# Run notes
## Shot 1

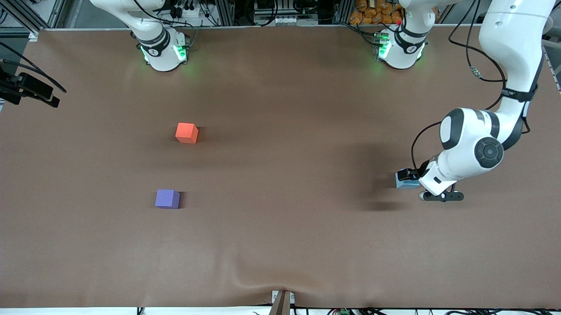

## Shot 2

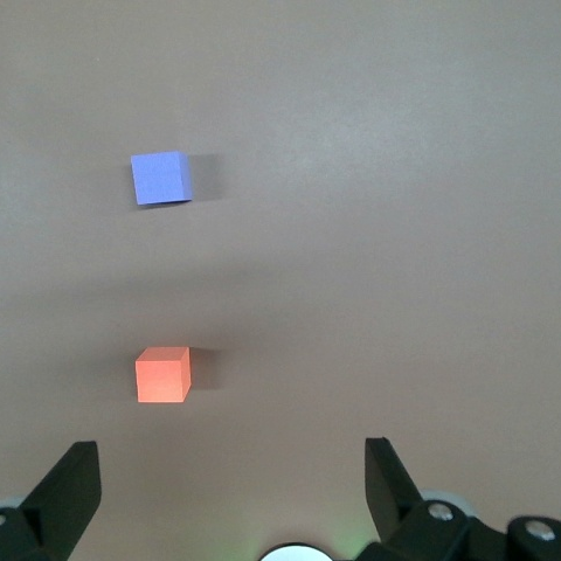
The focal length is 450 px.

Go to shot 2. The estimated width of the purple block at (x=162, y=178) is 72 millimetres.
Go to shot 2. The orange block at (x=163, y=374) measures 77 millimetres across.
